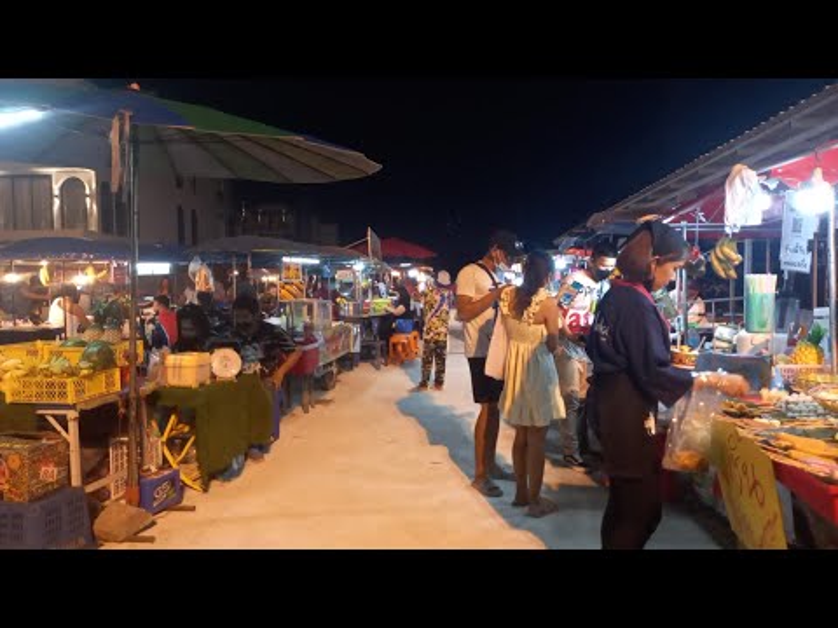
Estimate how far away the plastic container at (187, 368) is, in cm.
539.8
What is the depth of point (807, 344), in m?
4.699
